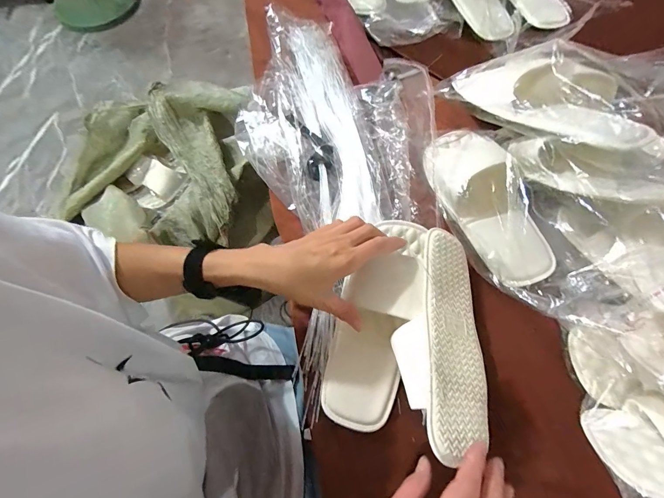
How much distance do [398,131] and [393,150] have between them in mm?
29

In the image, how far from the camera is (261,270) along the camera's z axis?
315mm

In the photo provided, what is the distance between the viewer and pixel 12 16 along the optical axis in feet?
5.930

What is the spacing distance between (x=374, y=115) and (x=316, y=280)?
31.0 cm

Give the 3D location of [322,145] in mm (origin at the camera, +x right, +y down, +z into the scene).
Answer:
(-13, -147, 471)

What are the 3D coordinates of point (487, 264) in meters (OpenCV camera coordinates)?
(0.183, 0.019, 0.393)

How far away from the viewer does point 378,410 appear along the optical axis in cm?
35.3

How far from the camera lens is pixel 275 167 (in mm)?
480

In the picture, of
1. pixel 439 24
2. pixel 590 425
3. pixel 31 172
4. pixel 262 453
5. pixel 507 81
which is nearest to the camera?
pixel 590 425

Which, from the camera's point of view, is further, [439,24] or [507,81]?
[439,24]

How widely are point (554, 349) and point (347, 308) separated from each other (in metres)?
0.251

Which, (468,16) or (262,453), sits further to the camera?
(468,16)

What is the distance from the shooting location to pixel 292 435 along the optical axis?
21.45 inches

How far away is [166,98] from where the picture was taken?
0.831 m

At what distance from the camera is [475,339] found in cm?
37.1

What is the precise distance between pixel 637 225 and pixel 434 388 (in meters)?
0.268

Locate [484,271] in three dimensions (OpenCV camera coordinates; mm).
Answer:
(181, 26, 395)

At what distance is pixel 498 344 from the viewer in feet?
1.336

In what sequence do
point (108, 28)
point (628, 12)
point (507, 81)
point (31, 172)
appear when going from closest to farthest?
point (507, 81) → point (628, 12) → point (31, 172) → point (108, 28)

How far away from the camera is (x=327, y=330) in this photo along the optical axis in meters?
0.398

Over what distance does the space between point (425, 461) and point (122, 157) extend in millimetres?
994

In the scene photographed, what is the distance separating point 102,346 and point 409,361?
0.267 meters

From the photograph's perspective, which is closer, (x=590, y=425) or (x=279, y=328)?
(x=590, y=425)
